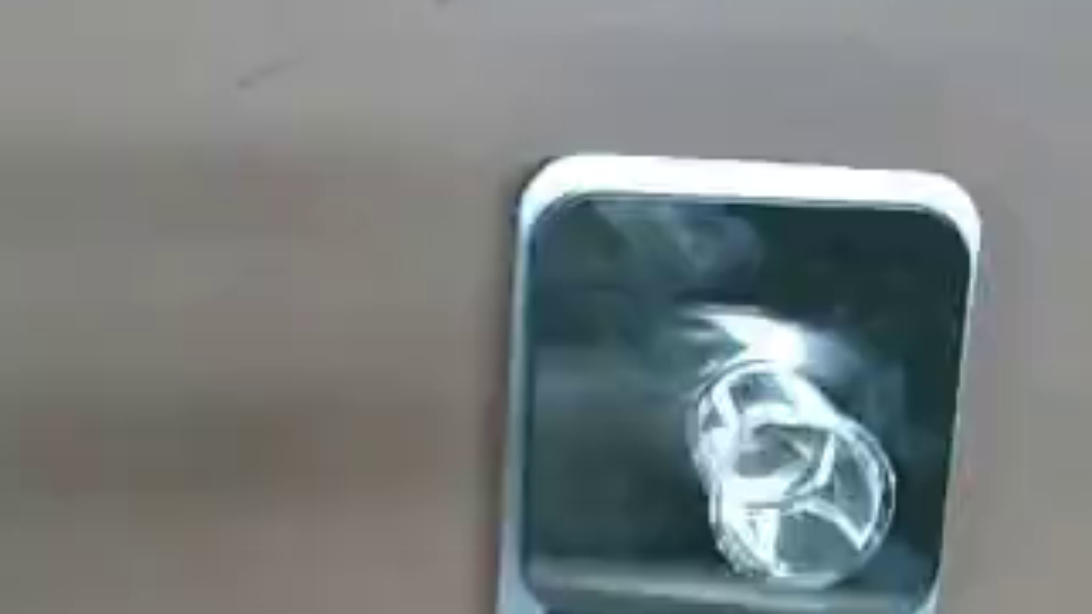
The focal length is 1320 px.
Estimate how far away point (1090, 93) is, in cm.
42.6
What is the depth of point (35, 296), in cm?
42.2
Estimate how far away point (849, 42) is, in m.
0.419
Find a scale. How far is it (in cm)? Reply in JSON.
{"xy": [741, 334], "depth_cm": 40.6}
